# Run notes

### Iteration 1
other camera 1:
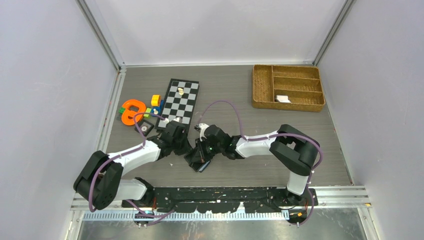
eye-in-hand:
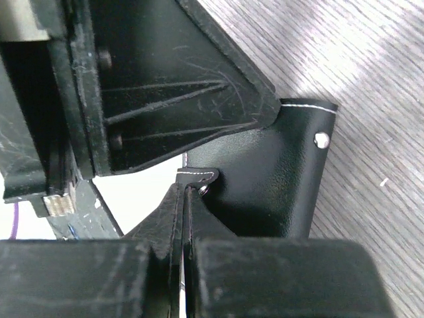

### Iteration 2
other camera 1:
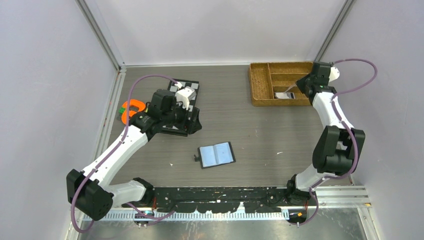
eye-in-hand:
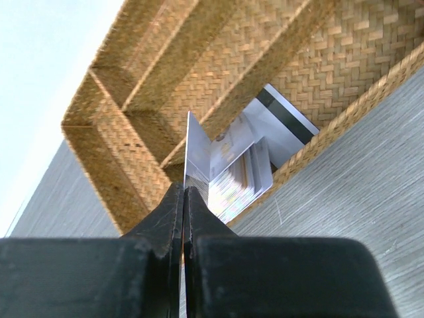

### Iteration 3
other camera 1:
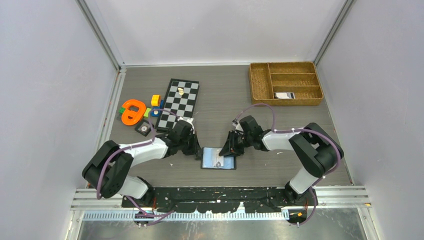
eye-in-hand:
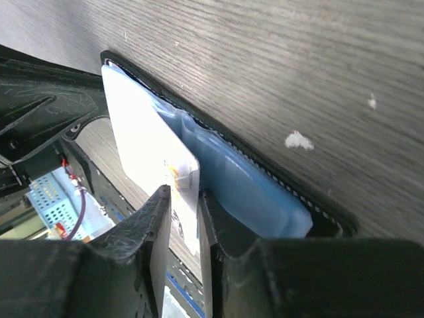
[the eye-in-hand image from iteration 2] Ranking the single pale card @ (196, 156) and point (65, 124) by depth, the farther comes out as point (65, 124).
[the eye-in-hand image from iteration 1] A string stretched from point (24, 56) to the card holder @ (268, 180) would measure eleven centimetres.
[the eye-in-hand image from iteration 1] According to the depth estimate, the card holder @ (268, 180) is fourteen centimetres from the camera.
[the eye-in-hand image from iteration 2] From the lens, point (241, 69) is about thirty-one centimetres away.
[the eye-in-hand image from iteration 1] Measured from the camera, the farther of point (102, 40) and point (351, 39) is point (351, 39).
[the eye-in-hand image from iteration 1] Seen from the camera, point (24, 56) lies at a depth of six centimetres.
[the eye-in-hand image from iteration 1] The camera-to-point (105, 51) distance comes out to seven centimetres.
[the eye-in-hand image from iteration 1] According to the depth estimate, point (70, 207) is seven centimetres from the camera.
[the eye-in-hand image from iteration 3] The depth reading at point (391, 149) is eight centimetres.
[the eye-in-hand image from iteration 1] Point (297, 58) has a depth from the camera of thirteen centimetres.
